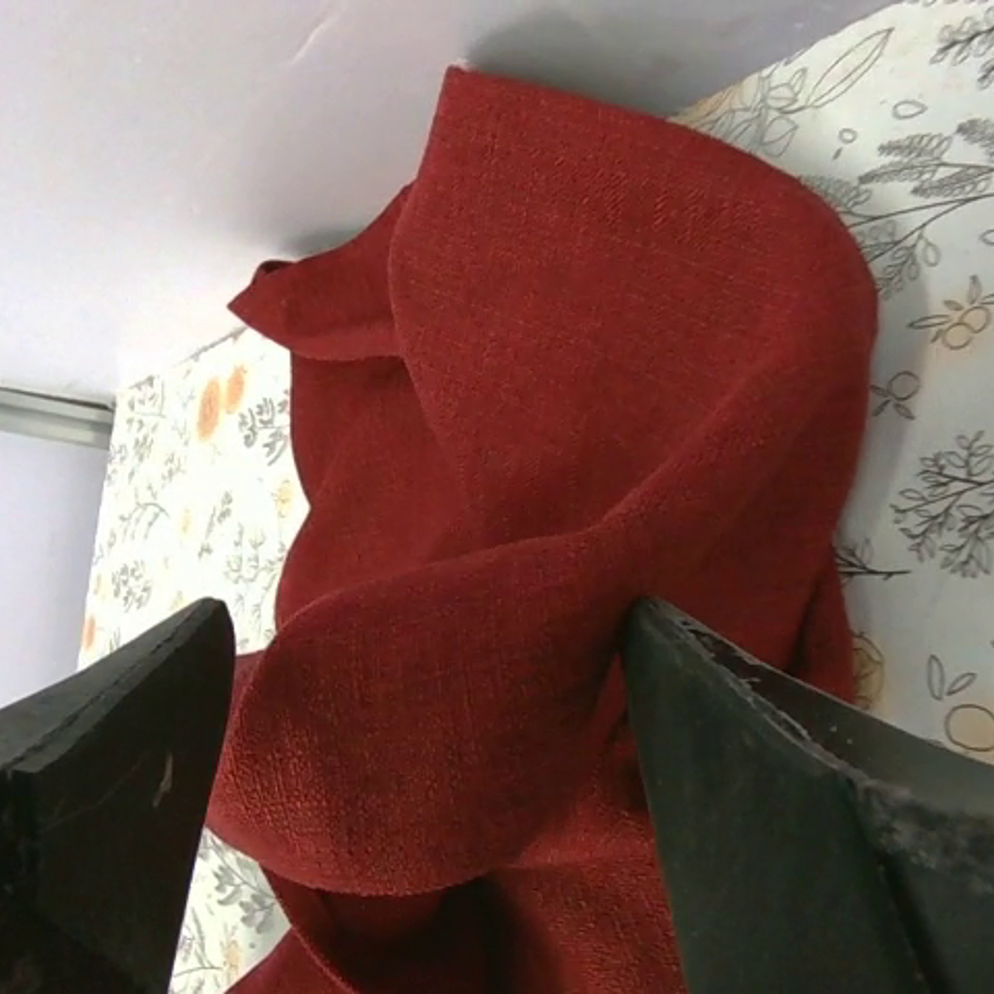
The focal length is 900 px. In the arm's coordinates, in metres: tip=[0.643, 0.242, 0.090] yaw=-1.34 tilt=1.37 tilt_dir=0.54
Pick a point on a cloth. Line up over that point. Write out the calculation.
Cloth: pixel (578, 340)
Where the gripper would land: (426, 617)
Gap right in the picture ≈ -0.008 m (as if seen from straight overhead; perspective puts the point's pixel right of the landing spot)
Gap up in the picture ≈ 0.071 m
Picture right, in the arm's axes = (cos(yaw), sin(yaw)) = (cos(-1.34), sin(-1.34)) = (0.229, -0.973)
Picture up, in the arm's axes = (-sin(yaw), cos(yaw)) = (0.973, 0.229)
Move = gap right × picture right + gap up × picture up = -0.008 × (0.229, -0.973) + 0.071 × (0.973, 0.229) = (0.067, 0.024) m
Target = tip + move = (0.643, 0.242) + (0.067, 0.024) = (0.710, 0.266) m
Length of the move = √(0.067² + 0.024²) = 0.071 m
Lined up before the move (within 0.02 m)? 0.071 ≥ 0.02, so no
